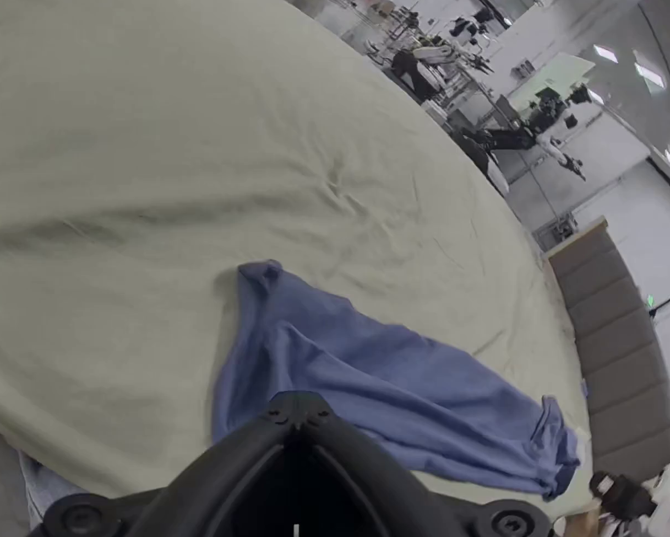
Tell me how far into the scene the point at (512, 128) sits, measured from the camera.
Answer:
2.407 m
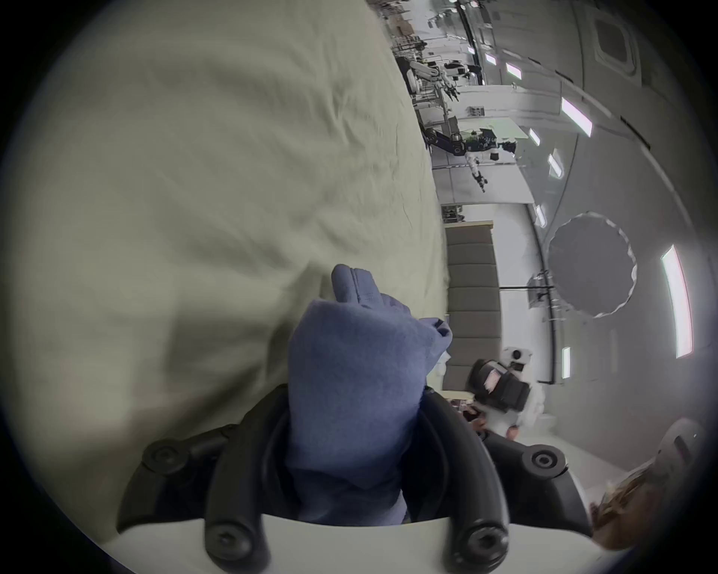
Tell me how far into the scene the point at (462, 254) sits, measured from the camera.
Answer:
1.320 m
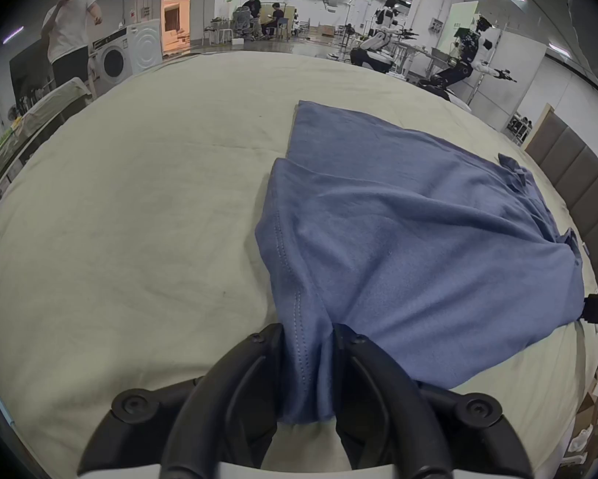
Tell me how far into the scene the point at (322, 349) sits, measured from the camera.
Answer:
0.109 m
